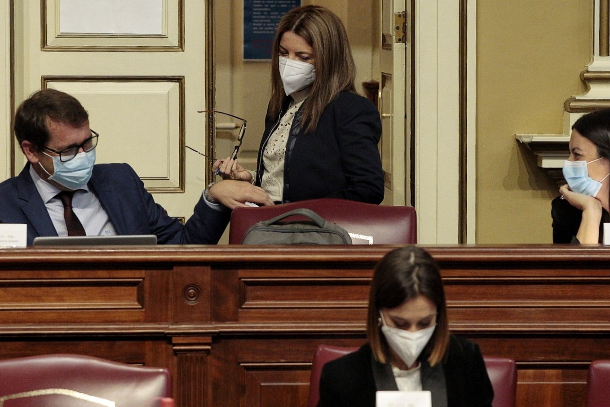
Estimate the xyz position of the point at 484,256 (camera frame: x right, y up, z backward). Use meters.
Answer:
(0.49, -0.14, -5.44)

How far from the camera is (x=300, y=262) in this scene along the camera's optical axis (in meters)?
5.46

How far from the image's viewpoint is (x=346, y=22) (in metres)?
12.9

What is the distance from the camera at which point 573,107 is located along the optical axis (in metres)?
9.40

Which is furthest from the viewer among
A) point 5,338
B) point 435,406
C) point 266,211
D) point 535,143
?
point 535,143

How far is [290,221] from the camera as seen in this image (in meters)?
6.05

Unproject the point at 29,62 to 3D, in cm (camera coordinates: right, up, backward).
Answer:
(-134, 69, -979)

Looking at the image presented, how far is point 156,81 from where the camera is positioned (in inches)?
391

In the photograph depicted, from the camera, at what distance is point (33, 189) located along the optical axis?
643cm

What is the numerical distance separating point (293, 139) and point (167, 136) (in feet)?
8.74

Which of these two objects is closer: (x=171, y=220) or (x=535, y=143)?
(x=171, y=220)

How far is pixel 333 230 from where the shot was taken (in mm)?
5915

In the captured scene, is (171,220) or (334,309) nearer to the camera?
(334,309)

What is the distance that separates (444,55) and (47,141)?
11.8 ft

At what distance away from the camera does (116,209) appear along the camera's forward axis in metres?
6.64

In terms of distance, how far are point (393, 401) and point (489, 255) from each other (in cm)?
219

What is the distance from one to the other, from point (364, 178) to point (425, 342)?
119 inches

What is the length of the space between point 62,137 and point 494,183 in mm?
3687

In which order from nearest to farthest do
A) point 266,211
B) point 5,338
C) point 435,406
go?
point 435,406 < point 5,338 < point 266,211

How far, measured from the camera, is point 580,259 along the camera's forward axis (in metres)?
5.44

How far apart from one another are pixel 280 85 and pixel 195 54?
7.99 feet

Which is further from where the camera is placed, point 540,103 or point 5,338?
point 540,103

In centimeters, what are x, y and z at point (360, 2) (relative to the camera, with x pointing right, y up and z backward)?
(35, 129, -1282)
